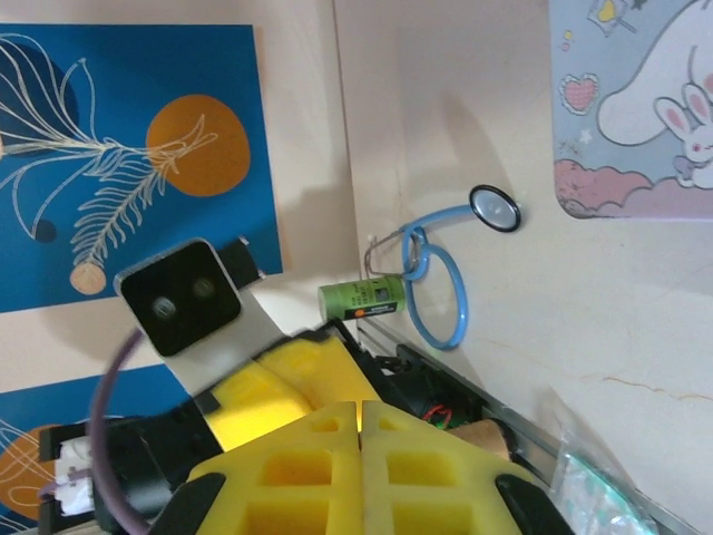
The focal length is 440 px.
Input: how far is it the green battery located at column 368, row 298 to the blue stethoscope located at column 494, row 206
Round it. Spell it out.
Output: Ten inches
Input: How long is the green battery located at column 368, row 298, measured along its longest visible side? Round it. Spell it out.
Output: Four inches
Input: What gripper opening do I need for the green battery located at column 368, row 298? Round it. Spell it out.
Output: Two inches
